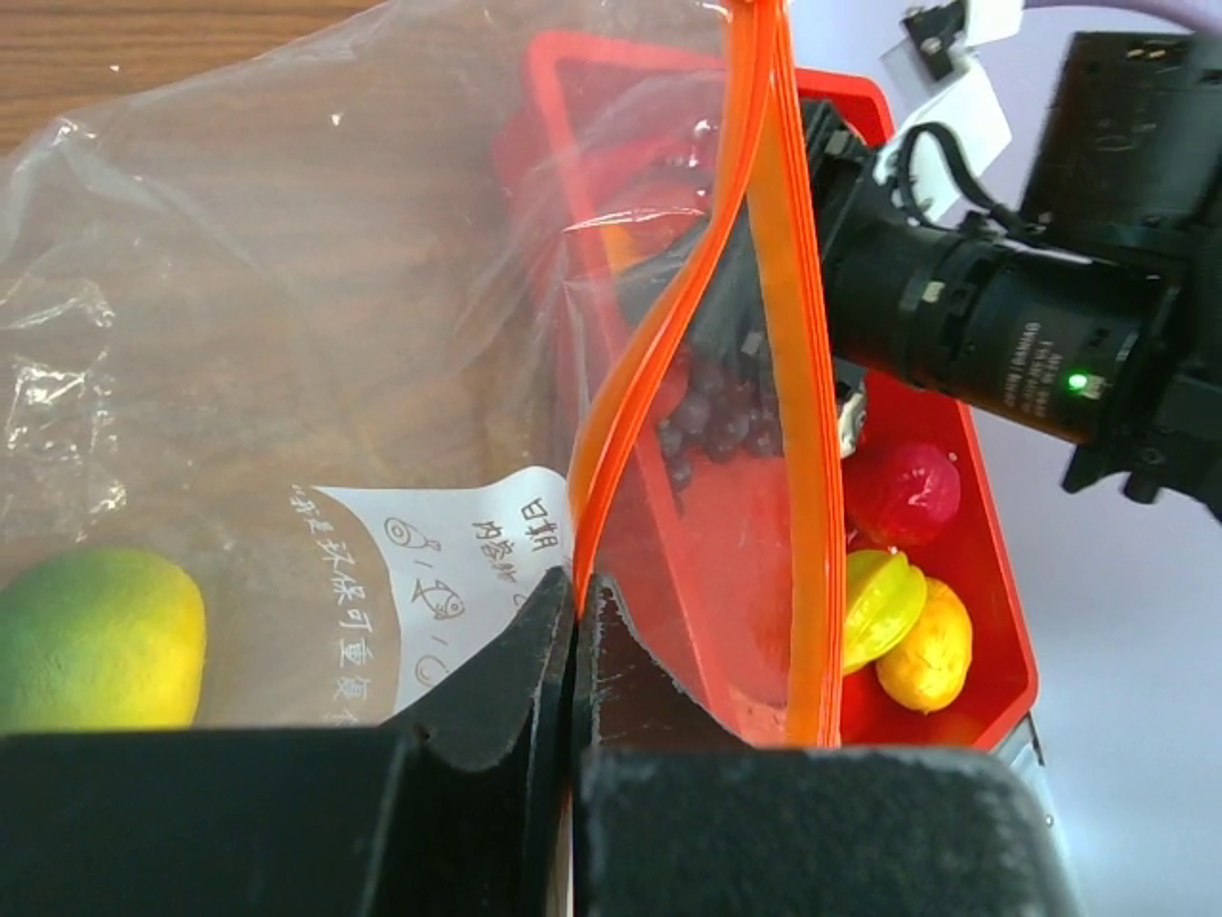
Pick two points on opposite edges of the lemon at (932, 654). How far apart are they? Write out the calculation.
Real size ≈ 7.9 cm
Edges: (901, 704), (963, 606)
Apparent size = √((963 − 901)² + (704 − 606)²) = 116 px
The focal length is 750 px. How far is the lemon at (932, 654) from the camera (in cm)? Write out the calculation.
Distance = focal length × real size ÷ apparent size = 750 × 7.9 ÷ 116 = 51.1 cm
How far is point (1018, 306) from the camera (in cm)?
23.9
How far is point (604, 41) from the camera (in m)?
0.345
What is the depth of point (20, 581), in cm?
24.2
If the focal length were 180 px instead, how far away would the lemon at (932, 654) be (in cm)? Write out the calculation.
Distance = focal length × real size ÷ apparent size = 180 × 7.9 ÷ 116 = 12.3 cm
